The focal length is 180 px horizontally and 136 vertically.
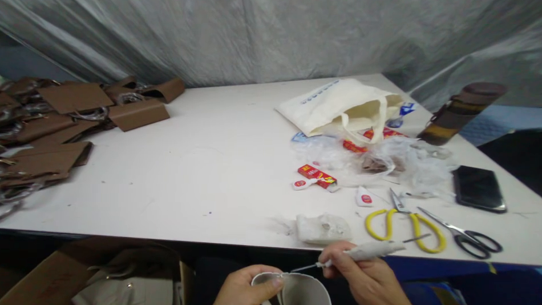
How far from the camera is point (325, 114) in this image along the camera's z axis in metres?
0.693

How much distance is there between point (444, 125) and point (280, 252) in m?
0.656

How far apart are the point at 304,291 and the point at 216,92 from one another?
1280 millimetres

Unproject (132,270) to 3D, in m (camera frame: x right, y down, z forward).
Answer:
(-0.581, 0.658, 0.613)

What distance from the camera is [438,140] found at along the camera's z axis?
64.2cm

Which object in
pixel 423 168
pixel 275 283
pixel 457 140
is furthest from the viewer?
pixel 457 140

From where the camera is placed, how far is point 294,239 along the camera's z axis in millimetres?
358

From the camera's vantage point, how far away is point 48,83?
901 mm

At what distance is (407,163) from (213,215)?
525 millimetres

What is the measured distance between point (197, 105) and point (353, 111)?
780mm

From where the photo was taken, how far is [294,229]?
358 mm

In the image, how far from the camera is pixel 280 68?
1.208m

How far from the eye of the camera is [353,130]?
70.4 centimetres

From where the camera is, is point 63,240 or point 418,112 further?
point 418,112

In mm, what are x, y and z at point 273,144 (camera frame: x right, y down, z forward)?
(4, -35, 673)

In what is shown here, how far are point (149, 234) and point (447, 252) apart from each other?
2.048 ft

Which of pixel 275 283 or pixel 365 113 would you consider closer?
pixel 275 283

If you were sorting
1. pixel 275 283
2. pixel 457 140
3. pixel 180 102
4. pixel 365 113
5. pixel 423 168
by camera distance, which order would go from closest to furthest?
pixel 275 283 → pixel 423 168 → pixel 457 140 → pixel 365 113 → pixel 180 102

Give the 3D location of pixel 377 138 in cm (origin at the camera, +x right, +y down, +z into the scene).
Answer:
(33.9, -5.5, 64.3)

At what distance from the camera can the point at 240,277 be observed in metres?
0.238

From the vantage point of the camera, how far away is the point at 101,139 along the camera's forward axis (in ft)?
2.502

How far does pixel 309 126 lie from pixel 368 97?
226 mm

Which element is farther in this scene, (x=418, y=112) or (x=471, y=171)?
(x=418, y=112)
